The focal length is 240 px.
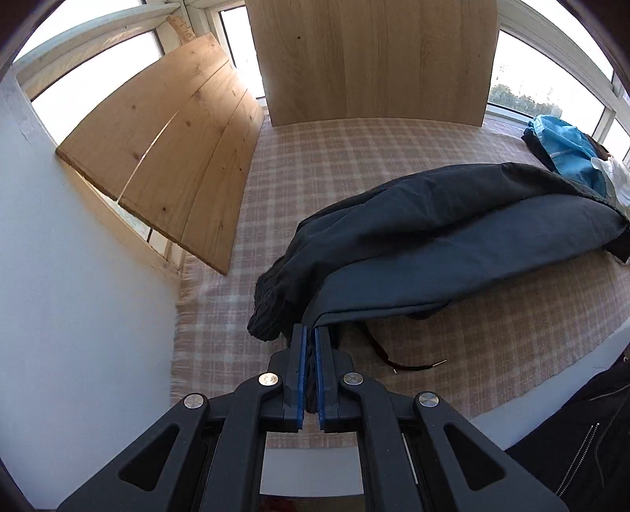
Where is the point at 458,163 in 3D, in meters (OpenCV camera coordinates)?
(0.267, -0.187, 0.356)

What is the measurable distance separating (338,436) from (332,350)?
178mm

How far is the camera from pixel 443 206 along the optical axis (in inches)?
5.50

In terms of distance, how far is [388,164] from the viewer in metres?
0.365

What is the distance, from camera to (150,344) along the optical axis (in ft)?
0.713

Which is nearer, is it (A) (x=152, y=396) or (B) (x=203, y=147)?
(A) (x=152, y=396)

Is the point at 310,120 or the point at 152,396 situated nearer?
the point at 152,396

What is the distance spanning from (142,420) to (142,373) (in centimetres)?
5.3

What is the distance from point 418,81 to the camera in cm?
37.3

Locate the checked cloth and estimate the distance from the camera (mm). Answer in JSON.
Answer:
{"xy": [354, 149], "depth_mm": 388}

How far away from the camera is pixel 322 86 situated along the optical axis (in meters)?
0.379

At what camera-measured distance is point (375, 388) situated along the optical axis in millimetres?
71

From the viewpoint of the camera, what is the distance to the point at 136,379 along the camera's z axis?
179 millimetres

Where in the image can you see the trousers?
[453,236]

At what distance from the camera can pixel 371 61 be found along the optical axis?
0.337m

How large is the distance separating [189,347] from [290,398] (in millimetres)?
239

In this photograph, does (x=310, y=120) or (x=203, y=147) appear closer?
(x=203, y=147)

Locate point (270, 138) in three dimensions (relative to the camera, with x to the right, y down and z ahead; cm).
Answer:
(-8.0, -24.7, 42.2)

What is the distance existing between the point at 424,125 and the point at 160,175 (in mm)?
499
